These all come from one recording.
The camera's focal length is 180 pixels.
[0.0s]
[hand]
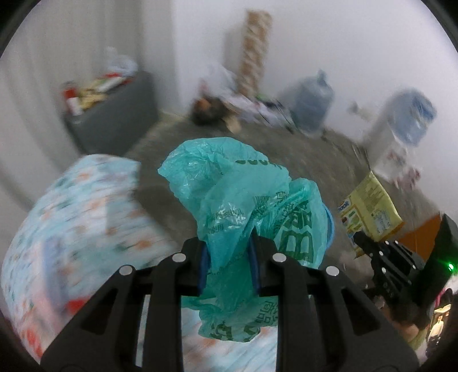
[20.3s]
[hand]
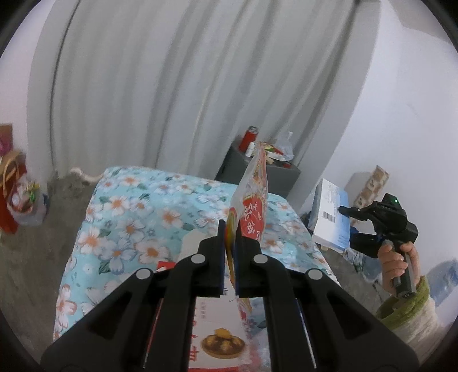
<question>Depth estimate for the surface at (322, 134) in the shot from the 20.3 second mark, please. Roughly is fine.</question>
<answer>1312 mm</answer>
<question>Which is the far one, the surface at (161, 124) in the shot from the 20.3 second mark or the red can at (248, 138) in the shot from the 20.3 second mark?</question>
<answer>The red can at (248, 138) in the shot from the 20.3 second mark</answer>
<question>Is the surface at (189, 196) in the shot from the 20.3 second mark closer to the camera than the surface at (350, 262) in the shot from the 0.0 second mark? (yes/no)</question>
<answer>Yes</answer>
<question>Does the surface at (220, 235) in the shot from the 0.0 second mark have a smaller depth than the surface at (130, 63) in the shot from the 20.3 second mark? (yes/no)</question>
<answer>Yes</answer>
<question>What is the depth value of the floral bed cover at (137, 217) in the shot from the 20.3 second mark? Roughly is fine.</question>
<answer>334 mm</answer>
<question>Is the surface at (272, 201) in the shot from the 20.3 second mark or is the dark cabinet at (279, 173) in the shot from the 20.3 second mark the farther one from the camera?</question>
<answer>The dark cabinet at (279, 173) in the shot from the 20.3 second mark</answer>
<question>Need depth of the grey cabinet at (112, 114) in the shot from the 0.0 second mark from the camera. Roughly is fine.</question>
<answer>738 mm</answer>
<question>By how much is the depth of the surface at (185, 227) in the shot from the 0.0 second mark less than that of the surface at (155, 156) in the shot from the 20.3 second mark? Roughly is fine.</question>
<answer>360 mm</answer>
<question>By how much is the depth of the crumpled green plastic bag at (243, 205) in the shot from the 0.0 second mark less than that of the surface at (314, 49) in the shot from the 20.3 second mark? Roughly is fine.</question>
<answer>909 mm</answer>
